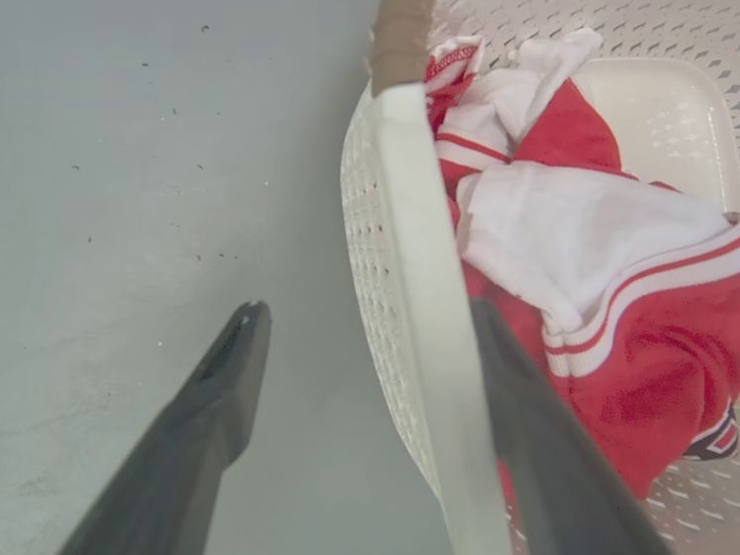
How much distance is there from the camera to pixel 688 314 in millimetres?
174

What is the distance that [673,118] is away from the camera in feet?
0.904

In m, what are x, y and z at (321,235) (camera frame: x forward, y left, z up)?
(0.229, 0.023, 0.020)

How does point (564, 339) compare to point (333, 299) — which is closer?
point (564, 339)

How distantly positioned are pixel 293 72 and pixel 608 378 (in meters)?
0.186

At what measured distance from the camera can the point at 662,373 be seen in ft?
0.564

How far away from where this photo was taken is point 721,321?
175 millimetres

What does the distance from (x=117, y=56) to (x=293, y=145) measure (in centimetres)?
8.4

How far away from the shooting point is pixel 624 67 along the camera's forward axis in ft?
0.861

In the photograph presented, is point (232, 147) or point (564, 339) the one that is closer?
point (564, 339)

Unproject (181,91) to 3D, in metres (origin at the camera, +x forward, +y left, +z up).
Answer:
(0.219, 0.084, 0.083)

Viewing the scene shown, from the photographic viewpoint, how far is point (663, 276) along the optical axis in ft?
0.558

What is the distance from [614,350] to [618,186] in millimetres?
60

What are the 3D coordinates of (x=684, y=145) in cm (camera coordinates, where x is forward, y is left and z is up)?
(27.7, -18.2, 7.7)

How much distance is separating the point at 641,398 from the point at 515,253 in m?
0.072

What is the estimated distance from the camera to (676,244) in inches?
6.79

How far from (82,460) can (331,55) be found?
0.211 metres

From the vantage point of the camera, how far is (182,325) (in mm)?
218

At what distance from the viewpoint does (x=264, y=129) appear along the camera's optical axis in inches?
8.86

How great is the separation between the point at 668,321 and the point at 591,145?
0.087 meters
